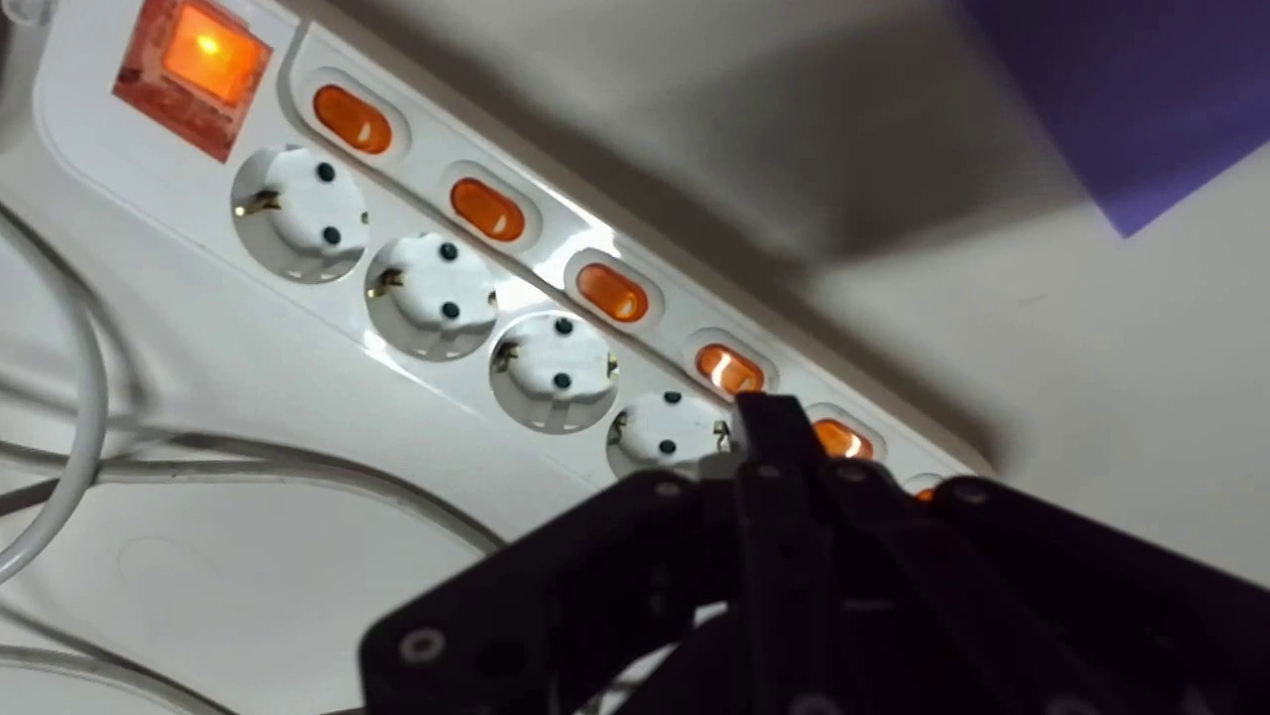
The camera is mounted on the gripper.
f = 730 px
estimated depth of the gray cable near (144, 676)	32.5 centimetres.
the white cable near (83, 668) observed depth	31.9 centimetres.
